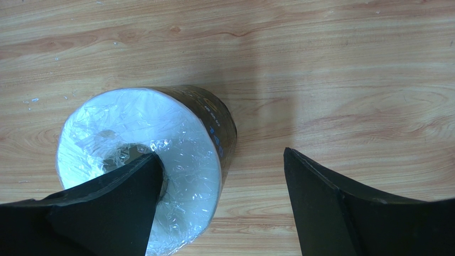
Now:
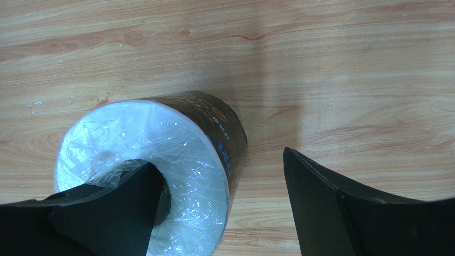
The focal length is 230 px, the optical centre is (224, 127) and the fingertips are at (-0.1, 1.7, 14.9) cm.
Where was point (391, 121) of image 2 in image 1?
[369, 110]
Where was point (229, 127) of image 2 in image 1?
[220, 117]
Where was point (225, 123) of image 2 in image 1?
[216, 112]
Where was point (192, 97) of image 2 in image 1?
[185, 88]
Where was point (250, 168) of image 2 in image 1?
[239, 158]
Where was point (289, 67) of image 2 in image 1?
[273, 61]
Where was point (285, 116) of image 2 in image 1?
[271, 108]
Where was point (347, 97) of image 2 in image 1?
[328, 89]
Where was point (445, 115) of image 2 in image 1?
[417, 104]
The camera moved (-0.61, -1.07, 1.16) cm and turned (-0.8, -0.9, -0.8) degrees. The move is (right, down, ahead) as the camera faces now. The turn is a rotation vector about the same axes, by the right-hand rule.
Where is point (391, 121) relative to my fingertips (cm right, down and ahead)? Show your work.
Same point in image 1: (369, 110)
Lens distortion: small
Without the rotation = (369, 110) rotated by (0.8, 0.9, 0.8) degrees = (375, 109)
Shift in x = 375 - 391 = -16 px
Pixels from centre = 375 - 224 = 151 px
Depth = (focal length * move right - pixels from centre * move ahead) / shift = (230 * (-0.61) - 151 * 1.16) / (-16) = (-140.3 - 175.16) / (-16) = -315.46 / (-16) = 19.7 cm
Right of the camera ~ 14.5 cm
Down from the camera ~ -0.5 cm
Offset = (right, down, depth) - fingertips = (14.5, -0.5, 19.7) - (-0.1, 1.7, 14.9) = (14.6, -2.2, 4.8) cm
Between the fingers? no
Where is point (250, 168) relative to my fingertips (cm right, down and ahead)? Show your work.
Same point in image 1: (239, 158)
Lens distortion: small
Without the rotation = (239, 158) rotated by (0.8, 0.9, 0.8) degrees = (242, 155)
Shift in y = 155 - 168 = -13 px
Pixels from centre = 155 - 127 = 28 px
Depth = (focal length * move down - pixels from centre * move ahead) / shift = (230 * (-1.07) - 28 * 1.16) / (-13) = (-246.1 - 32.48) / (-13) = -278.58 / (-13) = 21.4 cm
Right of the camera = (x - centre x) * depth / focal length = (250 - 224) * 21.4 / 230 = 2.4 cm
Down from the camera = (y - centre y) * depth / focal length = (168 - 127) * 21.4 / 230 = 3.8 cm
Offset = (right, down, depth) - fingertips = (2.4, 3.8, 21.4) - (-0.1, 1.7, 14.9) = (2.5, 2.1, 6.5) cm
Between the fingers? no
